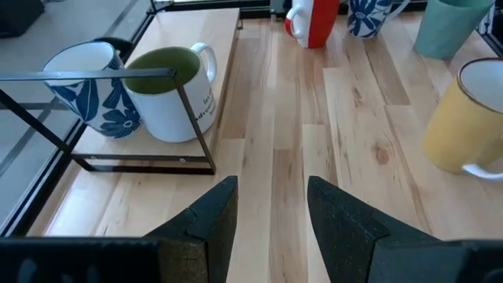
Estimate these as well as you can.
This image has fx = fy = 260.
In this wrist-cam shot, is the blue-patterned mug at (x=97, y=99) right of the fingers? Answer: No
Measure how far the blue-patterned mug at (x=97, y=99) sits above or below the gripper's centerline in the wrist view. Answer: 0.5 centimeters up
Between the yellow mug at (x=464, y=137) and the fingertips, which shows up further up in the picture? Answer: The yellow mug at (x=464, y=137)
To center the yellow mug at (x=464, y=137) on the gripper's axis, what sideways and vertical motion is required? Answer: 22.6 centimeters right, 3.5 centimeters down
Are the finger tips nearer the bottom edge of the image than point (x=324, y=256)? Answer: No
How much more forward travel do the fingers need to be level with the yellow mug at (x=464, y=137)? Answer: 17.3 centimeters
